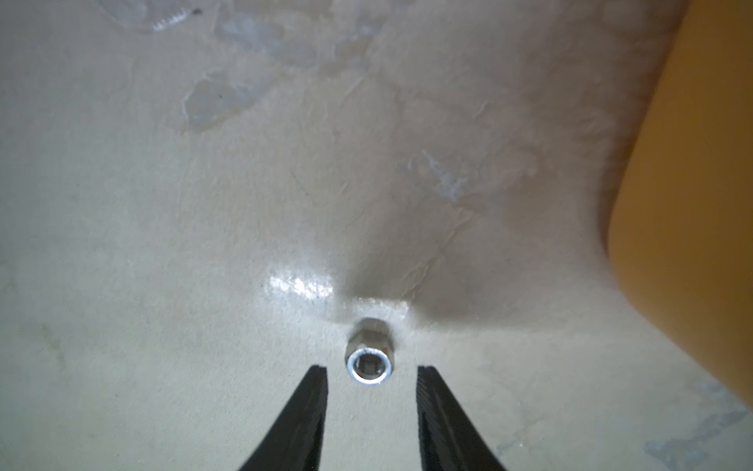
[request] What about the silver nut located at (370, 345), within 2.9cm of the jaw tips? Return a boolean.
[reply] True
